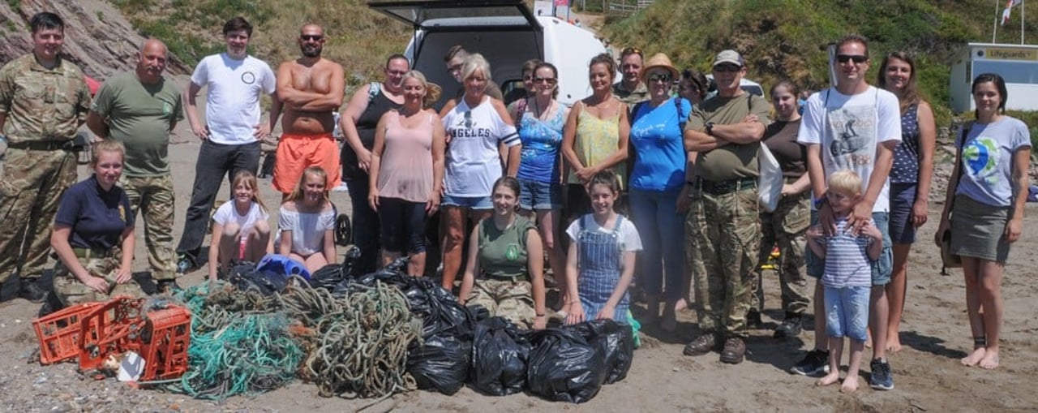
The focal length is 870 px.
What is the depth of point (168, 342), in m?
4.363
